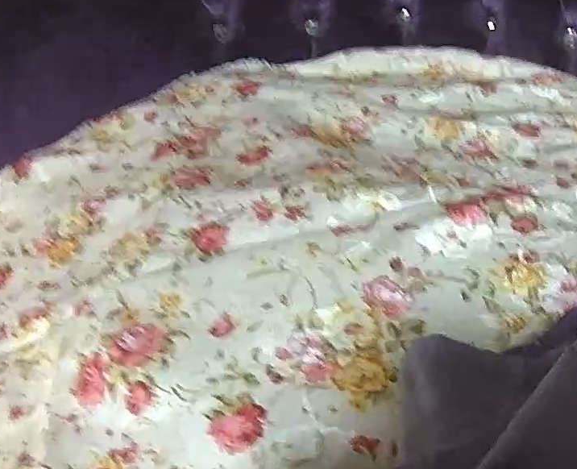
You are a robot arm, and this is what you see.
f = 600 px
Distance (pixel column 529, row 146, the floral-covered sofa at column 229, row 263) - 28 centimetres
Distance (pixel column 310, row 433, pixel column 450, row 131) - 30 centimetres
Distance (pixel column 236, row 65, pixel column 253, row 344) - 48 centimetres
